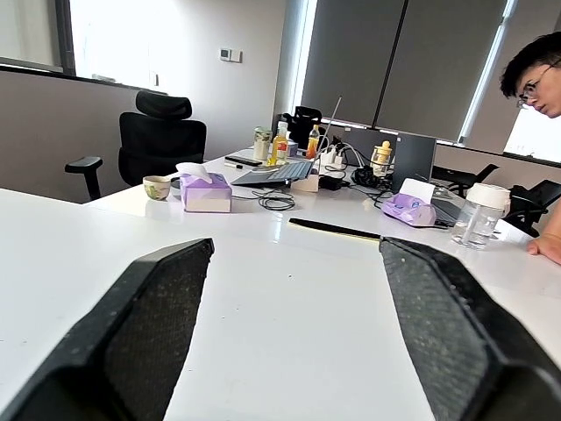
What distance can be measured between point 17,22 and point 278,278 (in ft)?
5.411

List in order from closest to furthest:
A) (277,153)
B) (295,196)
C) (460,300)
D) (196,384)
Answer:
1. (460,300)
2. (196,384)
3. (295,196)
4. (277,153)

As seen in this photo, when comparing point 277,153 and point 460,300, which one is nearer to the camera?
point 460,300

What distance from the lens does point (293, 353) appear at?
0.272 meters

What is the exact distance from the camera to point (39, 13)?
1.173 metres

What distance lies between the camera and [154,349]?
0.063 meters

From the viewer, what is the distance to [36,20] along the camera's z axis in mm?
1170

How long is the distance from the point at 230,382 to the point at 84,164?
1185 millimetres

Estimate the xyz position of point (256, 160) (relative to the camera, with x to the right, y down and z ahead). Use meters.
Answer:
(-0.152, -0.310, 1.217)

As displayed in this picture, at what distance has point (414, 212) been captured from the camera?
2.311 ft

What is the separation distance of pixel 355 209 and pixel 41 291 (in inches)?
27.36

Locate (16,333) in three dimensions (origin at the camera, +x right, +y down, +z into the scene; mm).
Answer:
(-249, 97, 239)

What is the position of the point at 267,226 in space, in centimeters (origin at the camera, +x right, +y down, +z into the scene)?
(-4.6, -0.2, 56.3)

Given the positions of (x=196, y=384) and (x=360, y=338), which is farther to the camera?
(x=360, y=338)

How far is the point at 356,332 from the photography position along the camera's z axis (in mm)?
315

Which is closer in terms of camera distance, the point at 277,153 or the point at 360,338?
the point at 360,338

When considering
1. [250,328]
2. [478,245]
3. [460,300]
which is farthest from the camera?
[478,245]

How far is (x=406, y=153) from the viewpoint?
906 millimetres

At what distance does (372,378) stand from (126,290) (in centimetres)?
26.8

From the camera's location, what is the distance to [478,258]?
1.969 ft

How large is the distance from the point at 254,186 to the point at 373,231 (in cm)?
39.2

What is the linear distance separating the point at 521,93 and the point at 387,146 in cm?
51.9

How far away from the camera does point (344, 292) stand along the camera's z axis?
387mm
